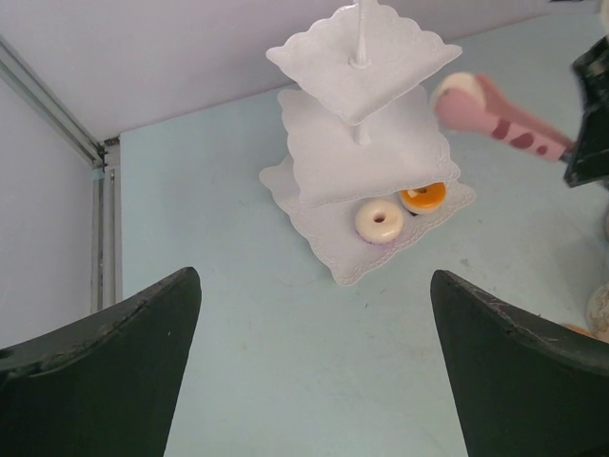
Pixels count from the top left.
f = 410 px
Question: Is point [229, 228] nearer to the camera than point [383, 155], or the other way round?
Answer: point [383, 155]

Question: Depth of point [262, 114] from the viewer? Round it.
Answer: 75 cm

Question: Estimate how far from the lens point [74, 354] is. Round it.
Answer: 8 cm

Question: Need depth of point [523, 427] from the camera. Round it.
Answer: 8 cm

